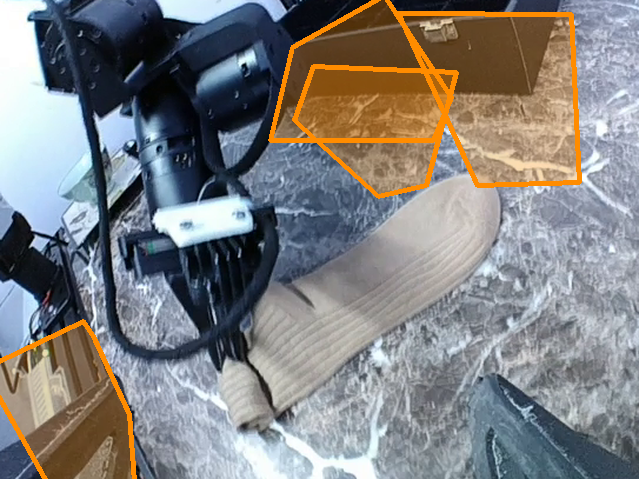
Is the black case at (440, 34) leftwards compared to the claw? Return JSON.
{"result": false}
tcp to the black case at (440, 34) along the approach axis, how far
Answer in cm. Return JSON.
{"result_cm": 25.6}
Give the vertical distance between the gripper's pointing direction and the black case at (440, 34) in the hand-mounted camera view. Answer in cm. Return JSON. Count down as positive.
{"down_cm": -8.1}
